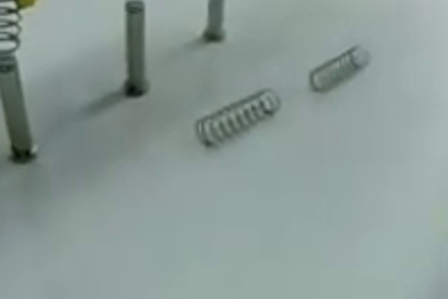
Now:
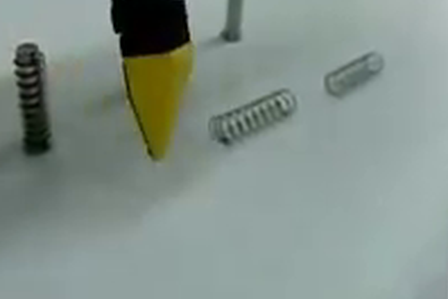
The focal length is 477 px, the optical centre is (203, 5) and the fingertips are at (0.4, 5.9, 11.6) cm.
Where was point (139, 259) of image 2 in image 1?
[127, 264]
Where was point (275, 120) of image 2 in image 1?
[258, 120]
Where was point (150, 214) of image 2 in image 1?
[140, 218]
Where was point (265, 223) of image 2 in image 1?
[252, 225]
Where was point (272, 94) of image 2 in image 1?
[256, 93]
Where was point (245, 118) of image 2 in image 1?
[228, 120]
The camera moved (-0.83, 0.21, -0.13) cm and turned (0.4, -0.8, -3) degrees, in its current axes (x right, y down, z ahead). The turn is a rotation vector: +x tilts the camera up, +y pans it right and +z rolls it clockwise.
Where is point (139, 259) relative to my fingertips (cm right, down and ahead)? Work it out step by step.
In image 1: (127, 264)
Lens distortion: too large to triangulate
Depth: about 17.6 cm
Right of the camera: about -2.7 cm
Down from the camera: about 10.5 cm
From the fingertips = (right, down, depth) - fingertips = (-2.7, 10.5, 17.6) - (0.4, 5.9, 11.6) = (-3.1, 4.6, 6.0) cm
Between the fingers? no
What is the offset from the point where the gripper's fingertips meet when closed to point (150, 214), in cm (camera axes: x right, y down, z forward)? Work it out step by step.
In image 1: (140, 218)
Lens distortion: too large to triangulate
Depth: about 20.0 cm
Right of the camera: about -2.4 cm
Down from the camera: about 9.4 cm
From the fingertips = (right, down, depth) - fingertips = (-2.4, 9.4, 20.0) - (0.4, 5.9, 11.6) = (-2.8, 3.5, 8.4) cm
Between the fingers? no
